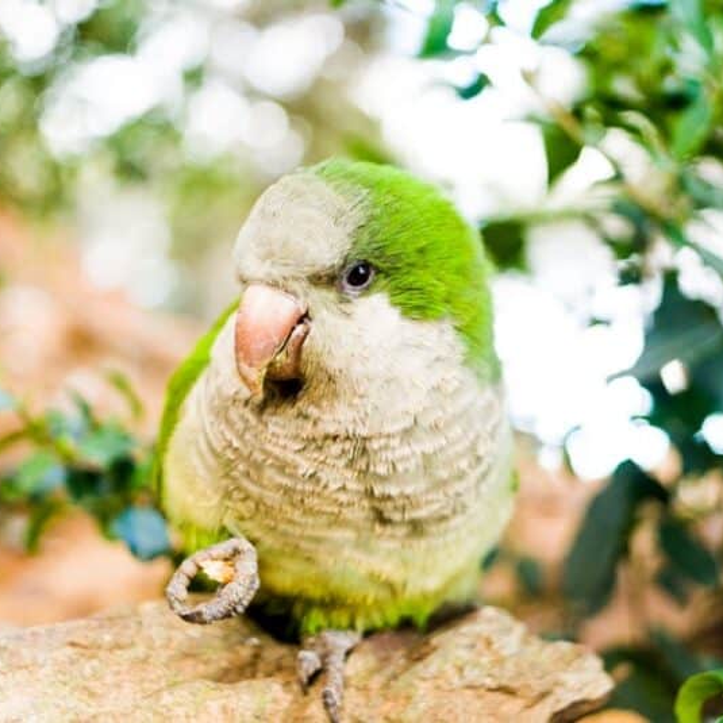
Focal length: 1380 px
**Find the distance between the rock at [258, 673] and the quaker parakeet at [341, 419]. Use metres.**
approx. 0.072 m

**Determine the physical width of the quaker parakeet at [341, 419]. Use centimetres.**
approx. 7.9 cm

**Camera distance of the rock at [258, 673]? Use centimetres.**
approx. 33.9 cm

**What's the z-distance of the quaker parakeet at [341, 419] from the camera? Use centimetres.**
approx. 31.3 cm

